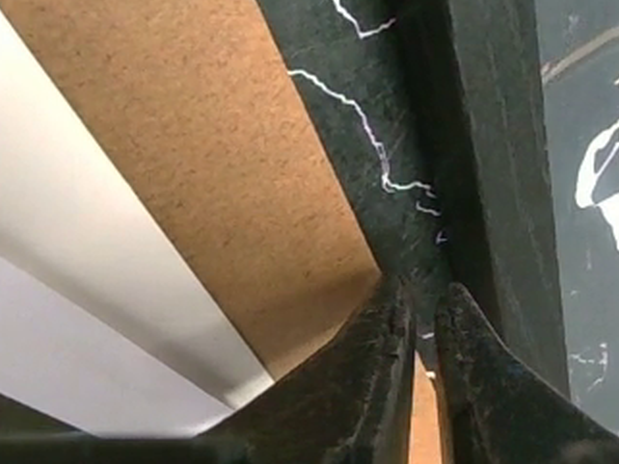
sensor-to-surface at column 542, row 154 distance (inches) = 6.0
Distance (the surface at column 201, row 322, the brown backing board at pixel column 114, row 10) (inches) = 2.1
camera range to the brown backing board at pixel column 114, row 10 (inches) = 3.9
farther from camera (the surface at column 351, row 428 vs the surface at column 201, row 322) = surface at column 201, row 322
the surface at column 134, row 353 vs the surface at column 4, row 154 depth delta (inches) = 1.1
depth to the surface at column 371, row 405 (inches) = 3.5
